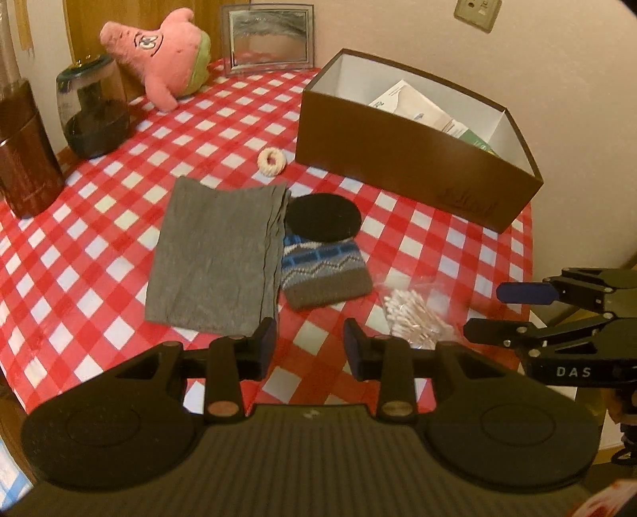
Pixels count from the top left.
* **the spot at [442, 86]-the folded grey cloth seen at [215, 254] closer to camera:** The folded grey cloth seen at [215, 254].
* **the red checked cloth seen at [80, 238] observed depth:** 29.8 centimetres.
* **farther of the spot at [345, 252] and the brown open box seen at [398, 167]:** The brown open box seen at [398, 167].
* **straight-line distance the pink starfish plush seen at [159, 52] to the folded grey cloth seen at [215, 254]:** 41.0 centimetres.
